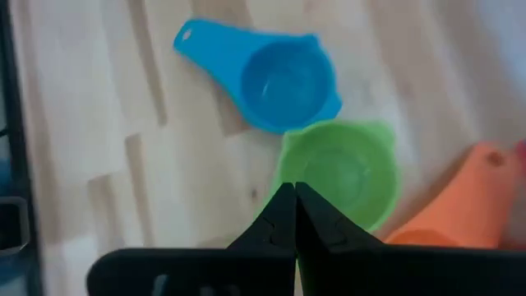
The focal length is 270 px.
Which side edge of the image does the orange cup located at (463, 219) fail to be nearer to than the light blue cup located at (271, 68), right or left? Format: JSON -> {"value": "left"}
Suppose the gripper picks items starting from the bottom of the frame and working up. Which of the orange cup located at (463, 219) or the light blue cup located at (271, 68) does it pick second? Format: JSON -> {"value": "the light blue cup"}
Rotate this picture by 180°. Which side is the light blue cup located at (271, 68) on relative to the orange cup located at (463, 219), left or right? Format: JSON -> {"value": "right"}
